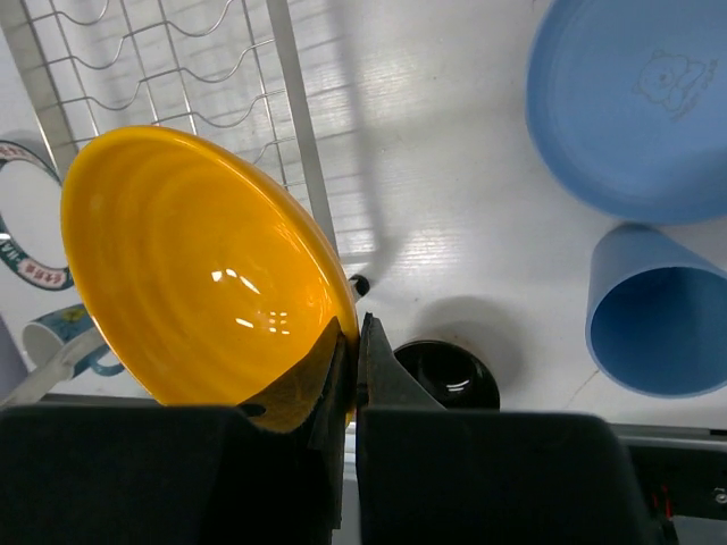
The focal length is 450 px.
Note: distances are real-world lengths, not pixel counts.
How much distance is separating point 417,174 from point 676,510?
40.0cm

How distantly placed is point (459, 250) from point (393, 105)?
5.59 inches

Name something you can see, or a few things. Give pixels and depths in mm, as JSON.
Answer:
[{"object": "orange bowl", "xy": [206, 274], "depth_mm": 189}]

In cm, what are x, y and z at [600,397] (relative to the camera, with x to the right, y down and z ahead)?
(21.4, 12.0, 41.6)

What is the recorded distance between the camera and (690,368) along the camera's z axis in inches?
10.63

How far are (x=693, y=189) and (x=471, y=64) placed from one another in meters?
0.189

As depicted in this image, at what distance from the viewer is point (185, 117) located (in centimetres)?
46.0

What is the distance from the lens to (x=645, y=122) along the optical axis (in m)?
0.324

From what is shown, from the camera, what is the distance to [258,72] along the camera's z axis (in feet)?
1.358

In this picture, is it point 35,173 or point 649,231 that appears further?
point 35,173

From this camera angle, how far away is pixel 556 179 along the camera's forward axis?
0.338 m

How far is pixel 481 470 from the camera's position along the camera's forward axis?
0.031m

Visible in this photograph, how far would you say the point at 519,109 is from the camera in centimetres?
35.4

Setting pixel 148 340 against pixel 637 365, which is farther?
pixel 637 365

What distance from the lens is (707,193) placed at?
31.3 centimetres

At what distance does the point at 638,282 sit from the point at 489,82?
0.205 m

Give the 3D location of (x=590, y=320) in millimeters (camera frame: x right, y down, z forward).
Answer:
(131, 30, 266)

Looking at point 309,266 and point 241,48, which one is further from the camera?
point 241,48
